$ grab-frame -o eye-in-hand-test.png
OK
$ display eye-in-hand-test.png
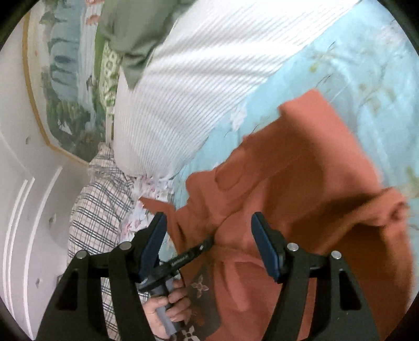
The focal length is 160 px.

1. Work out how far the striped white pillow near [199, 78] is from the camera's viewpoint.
Around 34.4 cm.
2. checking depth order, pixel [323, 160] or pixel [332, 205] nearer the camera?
Pixel [332, 205].
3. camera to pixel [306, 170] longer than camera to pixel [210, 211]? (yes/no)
No.
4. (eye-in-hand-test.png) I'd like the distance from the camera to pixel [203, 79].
Around 34.4 cm.
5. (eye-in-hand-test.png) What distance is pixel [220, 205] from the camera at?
Around 33.0 cm.
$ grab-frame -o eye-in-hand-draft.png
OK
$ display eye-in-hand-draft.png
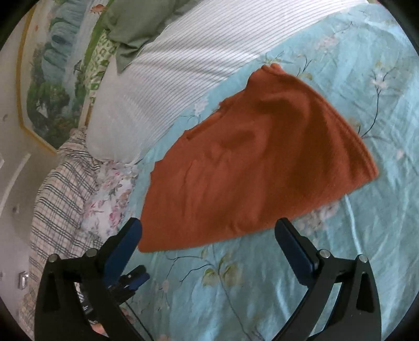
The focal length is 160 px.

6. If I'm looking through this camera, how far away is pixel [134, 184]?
Around 68.0 cm.
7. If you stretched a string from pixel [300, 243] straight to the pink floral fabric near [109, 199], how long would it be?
Around 77.7 cm.
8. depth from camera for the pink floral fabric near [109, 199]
Around 65.2 cm.
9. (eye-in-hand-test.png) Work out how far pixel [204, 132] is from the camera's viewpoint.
Around 48.0 cm.
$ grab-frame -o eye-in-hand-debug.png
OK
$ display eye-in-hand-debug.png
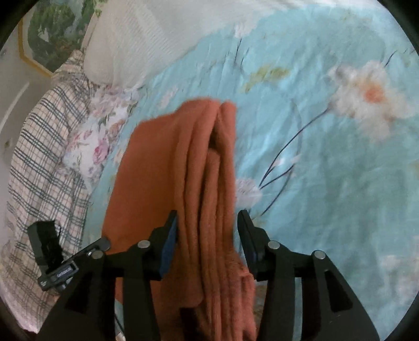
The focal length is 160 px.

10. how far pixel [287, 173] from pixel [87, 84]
Around 86.2 cm.
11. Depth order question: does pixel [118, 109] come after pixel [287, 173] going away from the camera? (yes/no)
Yes.
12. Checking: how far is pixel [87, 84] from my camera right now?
Around 51.7 cm.
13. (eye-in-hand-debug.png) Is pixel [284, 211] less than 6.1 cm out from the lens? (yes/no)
No.
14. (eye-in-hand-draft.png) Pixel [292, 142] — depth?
Around 17.6 cm.
